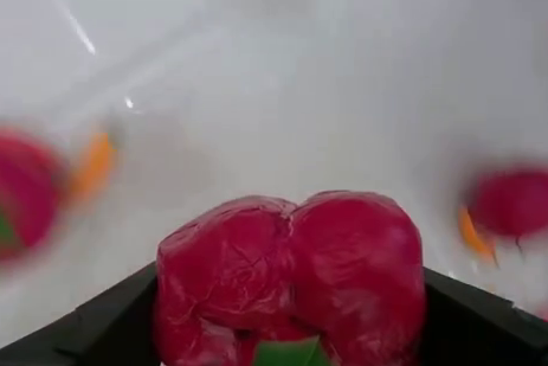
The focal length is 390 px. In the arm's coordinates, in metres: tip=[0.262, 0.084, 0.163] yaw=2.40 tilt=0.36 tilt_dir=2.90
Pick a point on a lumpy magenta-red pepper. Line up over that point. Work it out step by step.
Lumpy magenta-red pepper: at (290, 295)
Where the gripper would land: (278, 284)
Error right in the picture ~ -0.010 m (as if seen from straight overhead; perspective puts the point's pixel right of the landing spot)
Error up in the picture ~ 0.010 m (as if seen from straight overhead; perspective puts the point's pixel below the landing spot)
Picture right, in the arm's axes = (cos(yaw), sin(yaw)) = (cos(2.40), sin(2.40)) = (-0.737, 0.675)
Picture up, in the arm's axes = (-sin(yaw), cos(yaw)) = (-0.675, -0.737)
Move = error right * picture right + error up * picture up = -0.010 * (-0.737, 0.675) + 0.010 * (-0.675, -0.737) = (0.001, -0.014) m
Goal = tip + move = (0.262, 0.084) + (0.001, -0.014) = (0.263, 0.070) m
Distance to move = sqrt(0.001**2 + (-0.014)**2) = 0.014 m
Lined up before the move (within 0.02 m)? 0.014 < 0.02, so yes
